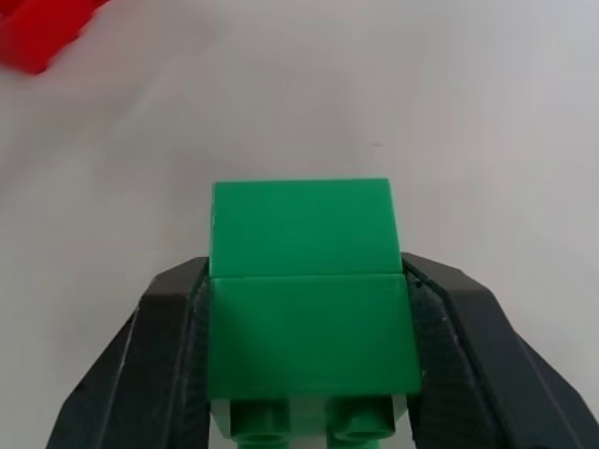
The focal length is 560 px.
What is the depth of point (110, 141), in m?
0.152
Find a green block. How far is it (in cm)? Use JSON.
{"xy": [307, 305], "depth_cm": 8.5}
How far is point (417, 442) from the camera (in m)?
0.082
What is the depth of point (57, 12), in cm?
15.7
